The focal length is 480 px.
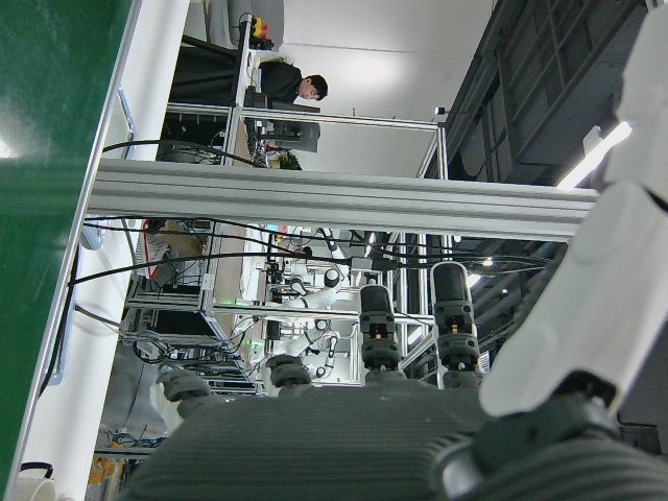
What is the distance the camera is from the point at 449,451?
162 millimetres

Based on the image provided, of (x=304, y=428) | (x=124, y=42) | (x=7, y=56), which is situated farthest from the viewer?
(x=124, y=42)

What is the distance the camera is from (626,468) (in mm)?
132

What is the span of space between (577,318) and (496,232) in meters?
0.468

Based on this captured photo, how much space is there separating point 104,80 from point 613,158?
0.411m

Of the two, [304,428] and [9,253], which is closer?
[304,428]

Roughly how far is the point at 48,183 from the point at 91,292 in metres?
0.783

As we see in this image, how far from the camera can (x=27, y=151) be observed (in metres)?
0.316

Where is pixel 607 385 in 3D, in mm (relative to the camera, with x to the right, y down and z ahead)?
(84, 41, 149)

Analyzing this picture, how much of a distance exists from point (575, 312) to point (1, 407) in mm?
327

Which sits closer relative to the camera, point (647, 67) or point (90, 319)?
point (647, 67)

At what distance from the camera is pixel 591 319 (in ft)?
0.489

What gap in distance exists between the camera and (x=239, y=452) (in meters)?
0.158

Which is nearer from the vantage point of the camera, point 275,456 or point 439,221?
point 275,456

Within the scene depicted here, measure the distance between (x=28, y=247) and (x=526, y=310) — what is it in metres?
0.310

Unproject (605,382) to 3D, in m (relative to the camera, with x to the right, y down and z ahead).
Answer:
(0.084, 0.040, 0.149)

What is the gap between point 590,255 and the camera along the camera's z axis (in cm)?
15.4

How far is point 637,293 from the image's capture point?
0.485ft

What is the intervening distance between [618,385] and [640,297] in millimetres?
28

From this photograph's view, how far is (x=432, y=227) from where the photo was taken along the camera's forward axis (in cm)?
59.5

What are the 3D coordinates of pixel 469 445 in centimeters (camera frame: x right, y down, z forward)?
(4.6, 6.5, 16.5)

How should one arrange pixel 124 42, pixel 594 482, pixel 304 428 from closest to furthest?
pixel 594 482
pixel 304 428
pixel 124 42

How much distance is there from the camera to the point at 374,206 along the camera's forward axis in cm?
58.8
